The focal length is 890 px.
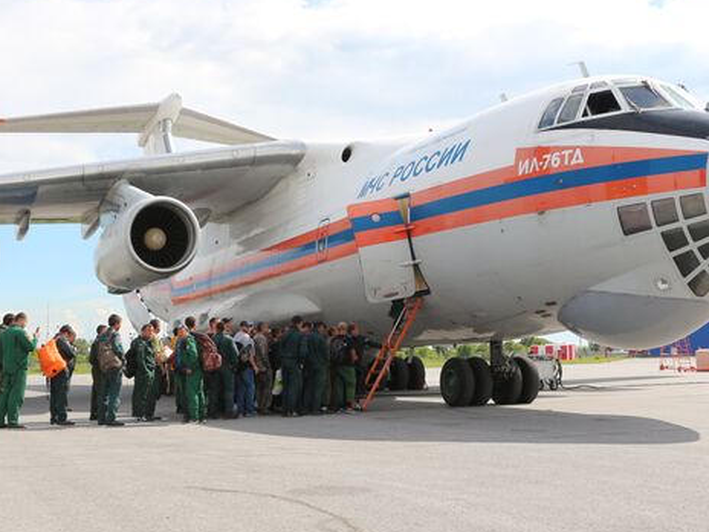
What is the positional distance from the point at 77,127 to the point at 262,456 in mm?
11083

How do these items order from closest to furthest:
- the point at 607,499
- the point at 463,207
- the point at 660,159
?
the point at 607,499 < the point at 660,159 < the point at 463,207

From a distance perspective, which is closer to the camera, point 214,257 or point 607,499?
point 607,499

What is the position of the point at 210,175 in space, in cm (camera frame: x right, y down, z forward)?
(-211, -133, 1297)

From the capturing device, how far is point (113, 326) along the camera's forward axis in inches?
391

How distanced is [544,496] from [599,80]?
17.5 feet

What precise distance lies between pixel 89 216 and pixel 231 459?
30.4 feet

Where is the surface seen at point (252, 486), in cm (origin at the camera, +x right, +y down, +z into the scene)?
(-57, 123, 495)

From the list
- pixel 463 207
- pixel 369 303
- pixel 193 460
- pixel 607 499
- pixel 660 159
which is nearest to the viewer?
pixel 607 499

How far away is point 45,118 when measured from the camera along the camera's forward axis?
49.5 ft

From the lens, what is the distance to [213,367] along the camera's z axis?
32.9ft

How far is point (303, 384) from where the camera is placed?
1086 centimetres

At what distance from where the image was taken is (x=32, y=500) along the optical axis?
4.61m

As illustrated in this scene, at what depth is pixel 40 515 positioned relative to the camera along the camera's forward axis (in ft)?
13.8

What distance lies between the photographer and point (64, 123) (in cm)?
1544

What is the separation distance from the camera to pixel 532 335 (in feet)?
35.4

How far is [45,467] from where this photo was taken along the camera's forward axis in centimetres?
594

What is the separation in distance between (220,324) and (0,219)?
18.6 feet

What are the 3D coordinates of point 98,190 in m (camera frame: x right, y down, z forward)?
(-3.79, -1.12, 13.10)

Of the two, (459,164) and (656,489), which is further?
(459,164)

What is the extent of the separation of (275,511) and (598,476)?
6.64 ft

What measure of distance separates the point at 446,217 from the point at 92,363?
4.26 m
